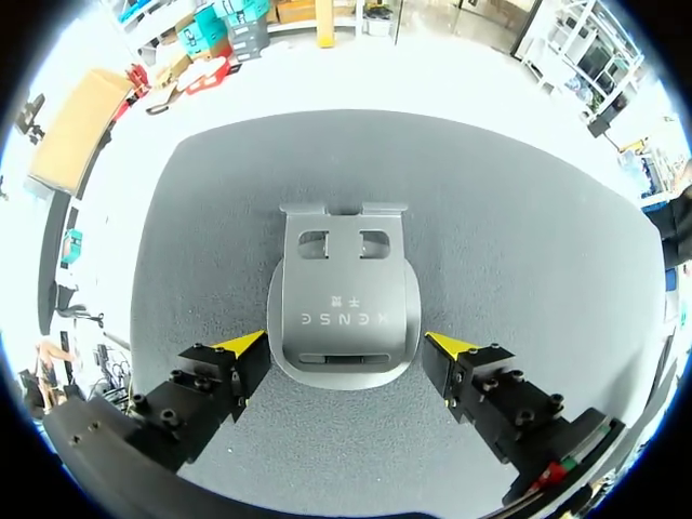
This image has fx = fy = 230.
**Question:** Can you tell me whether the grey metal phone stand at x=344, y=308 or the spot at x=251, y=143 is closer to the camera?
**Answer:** grey metal phone stand at x=344, y=308

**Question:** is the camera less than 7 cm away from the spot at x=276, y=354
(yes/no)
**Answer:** No.

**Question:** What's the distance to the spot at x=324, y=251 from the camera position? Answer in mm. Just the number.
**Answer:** 110

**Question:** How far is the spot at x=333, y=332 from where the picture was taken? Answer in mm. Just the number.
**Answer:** 99

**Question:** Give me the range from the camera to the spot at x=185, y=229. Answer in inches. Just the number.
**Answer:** 5.1

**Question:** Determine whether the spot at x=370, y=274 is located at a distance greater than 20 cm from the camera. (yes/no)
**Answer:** No.

